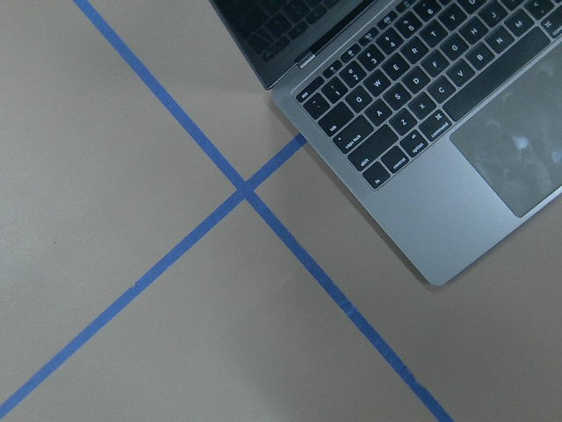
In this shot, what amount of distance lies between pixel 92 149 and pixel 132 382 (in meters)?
0.212

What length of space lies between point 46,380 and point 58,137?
0.732 feet

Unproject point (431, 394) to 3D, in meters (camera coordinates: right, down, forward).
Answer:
(0.124, 0.149, 0.335)

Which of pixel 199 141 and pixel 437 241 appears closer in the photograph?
pixel 437 241

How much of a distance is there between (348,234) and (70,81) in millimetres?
279

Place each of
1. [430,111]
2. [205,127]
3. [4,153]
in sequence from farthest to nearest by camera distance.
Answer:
[4,153]
[205,127]
[430,111]

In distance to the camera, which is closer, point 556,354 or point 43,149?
point 556,354

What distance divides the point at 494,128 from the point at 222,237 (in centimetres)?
23.7

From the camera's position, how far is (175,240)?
35.6 cm

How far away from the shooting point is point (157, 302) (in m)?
0.360

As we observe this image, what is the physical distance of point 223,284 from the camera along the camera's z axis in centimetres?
35.3

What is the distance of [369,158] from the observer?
330mm

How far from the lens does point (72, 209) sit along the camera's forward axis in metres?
0.366

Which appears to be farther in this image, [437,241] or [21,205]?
[21,205]

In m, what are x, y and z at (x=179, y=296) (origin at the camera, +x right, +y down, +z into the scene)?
(-0.089, 0.074, 0.358)

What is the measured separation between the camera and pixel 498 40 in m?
0.316

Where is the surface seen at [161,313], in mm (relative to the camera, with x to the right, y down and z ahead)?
(-106, 89, 360)

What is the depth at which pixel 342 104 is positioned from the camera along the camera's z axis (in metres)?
0.331

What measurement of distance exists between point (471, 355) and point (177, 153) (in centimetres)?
29.7

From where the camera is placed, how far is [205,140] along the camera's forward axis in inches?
13.77

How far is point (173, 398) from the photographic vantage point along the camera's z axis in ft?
1.184

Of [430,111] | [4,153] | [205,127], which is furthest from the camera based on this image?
[4,153]

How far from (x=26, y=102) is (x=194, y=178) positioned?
17.1 centimetres
